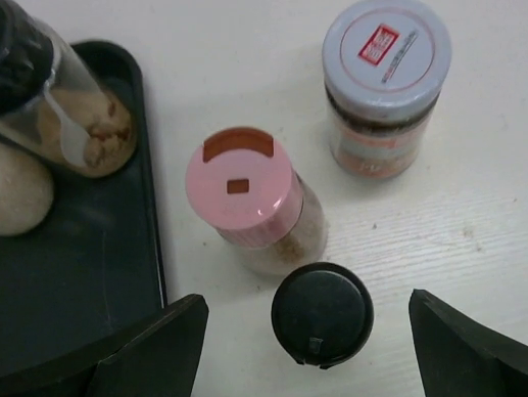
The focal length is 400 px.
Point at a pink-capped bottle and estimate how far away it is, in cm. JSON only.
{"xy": [247, 189], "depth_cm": 17.0}
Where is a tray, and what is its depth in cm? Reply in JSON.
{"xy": [75, 280], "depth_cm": 27.9}
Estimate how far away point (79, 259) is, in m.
0.281
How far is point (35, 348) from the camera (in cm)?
27.1
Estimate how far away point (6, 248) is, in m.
0.286
